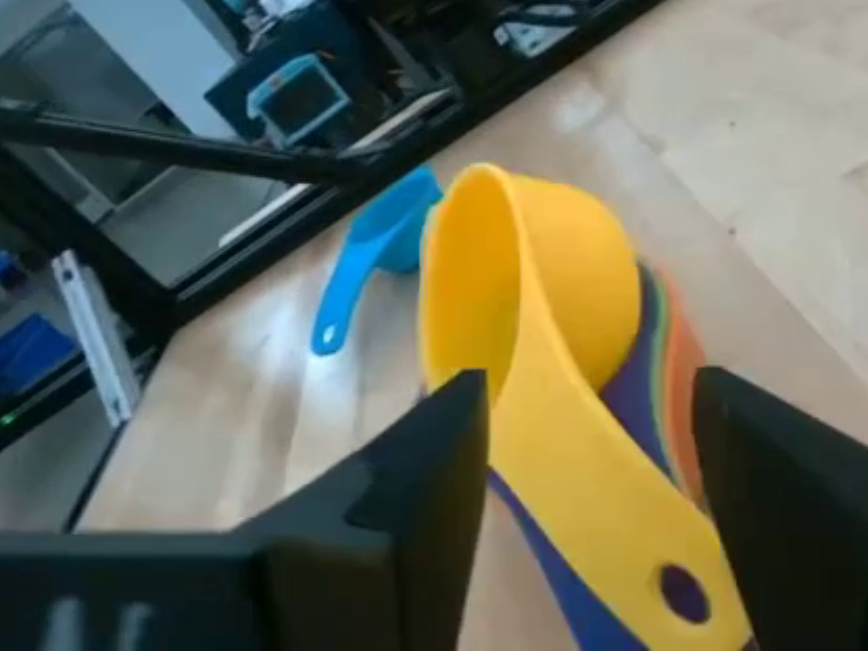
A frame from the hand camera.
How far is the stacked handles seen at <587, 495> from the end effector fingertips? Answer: 2.6 cm
